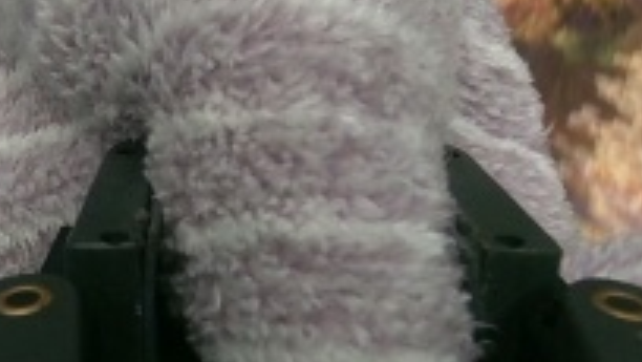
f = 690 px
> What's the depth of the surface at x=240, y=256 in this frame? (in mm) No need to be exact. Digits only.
67
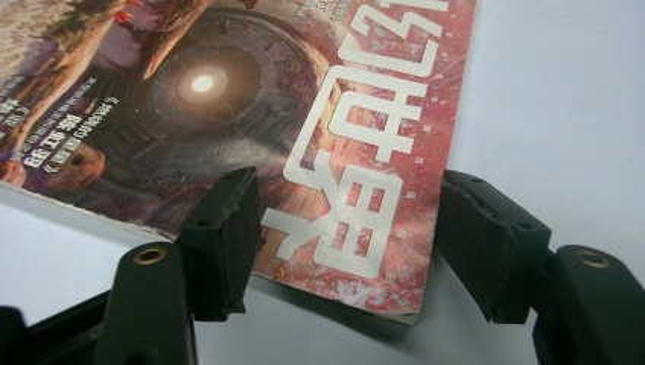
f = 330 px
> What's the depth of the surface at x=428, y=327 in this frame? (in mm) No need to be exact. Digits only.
97
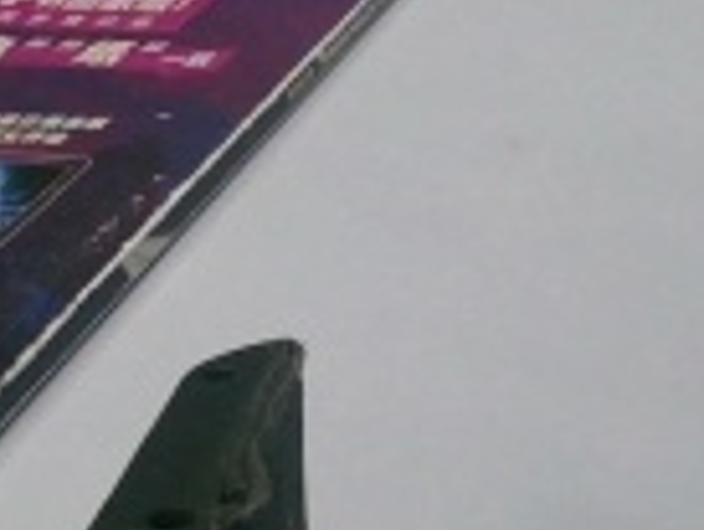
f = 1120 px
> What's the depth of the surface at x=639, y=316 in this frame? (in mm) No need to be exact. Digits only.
191
